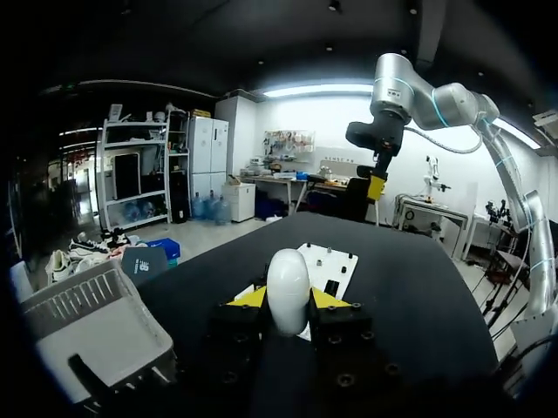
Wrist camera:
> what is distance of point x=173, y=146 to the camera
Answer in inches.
101.7 inches.
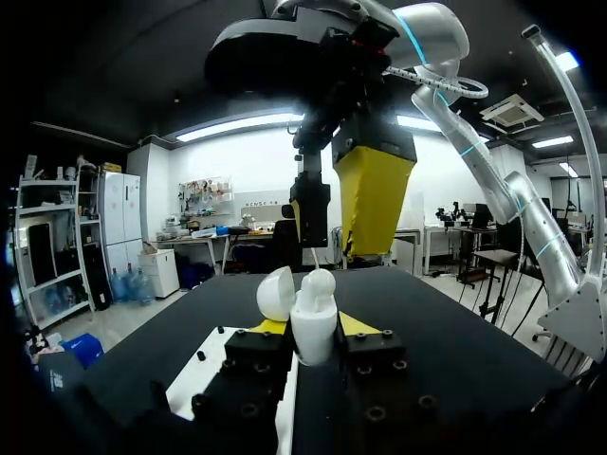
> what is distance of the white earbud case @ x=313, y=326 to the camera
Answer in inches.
3.4 inches.
